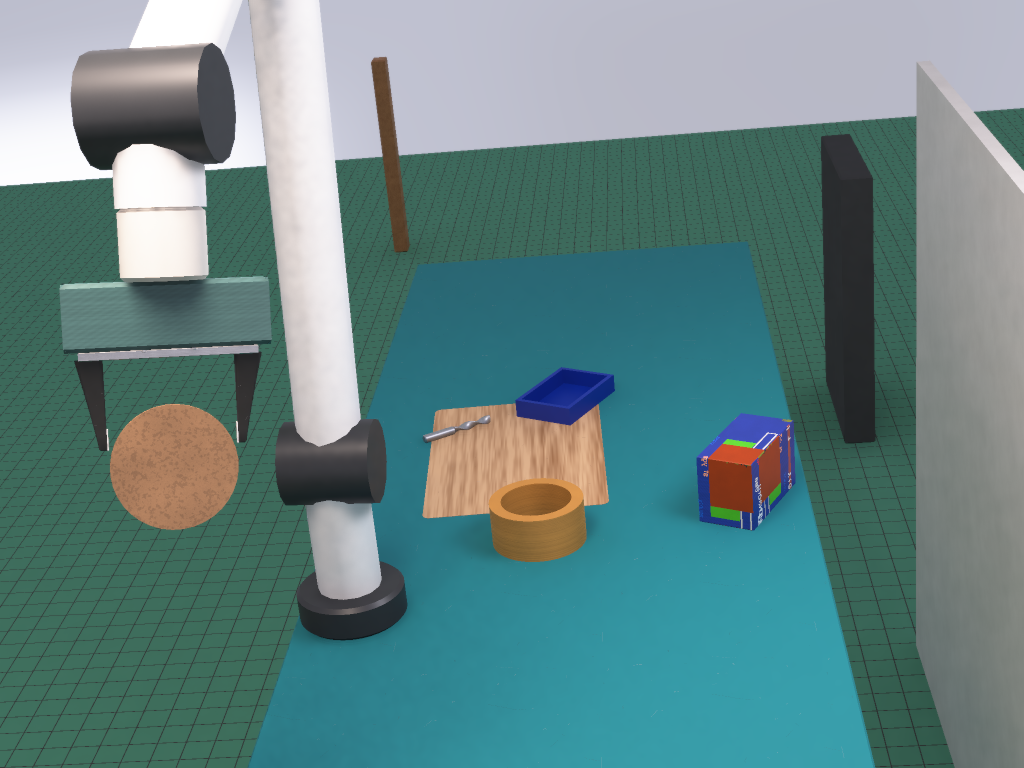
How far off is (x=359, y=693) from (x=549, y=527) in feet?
0.967

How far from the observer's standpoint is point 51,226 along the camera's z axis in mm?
6007

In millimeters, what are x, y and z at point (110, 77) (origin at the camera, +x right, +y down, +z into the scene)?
(-272, -208, 1121)

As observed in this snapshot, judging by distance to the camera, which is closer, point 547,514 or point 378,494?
point 378,494

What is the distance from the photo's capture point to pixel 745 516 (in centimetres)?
175.3

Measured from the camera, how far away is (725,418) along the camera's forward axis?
2.028 meters

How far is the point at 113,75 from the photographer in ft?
3.679

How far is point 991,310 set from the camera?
6.877 feet

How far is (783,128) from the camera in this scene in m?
6.334

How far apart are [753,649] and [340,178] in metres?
4.902

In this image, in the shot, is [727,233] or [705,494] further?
[727,233]

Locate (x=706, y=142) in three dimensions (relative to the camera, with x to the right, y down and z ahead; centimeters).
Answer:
(73.4, -91.2, 624.8)

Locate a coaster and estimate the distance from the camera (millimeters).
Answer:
(174, 466), 1177 millimeters

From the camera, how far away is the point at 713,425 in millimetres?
2012

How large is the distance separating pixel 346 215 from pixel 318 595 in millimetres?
4238

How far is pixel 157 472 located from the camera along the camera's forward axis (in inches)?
46.24

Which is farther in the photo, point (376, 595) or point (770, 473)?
point (770, 473)

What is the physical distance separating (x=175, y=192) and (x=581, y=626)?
26.36 inches
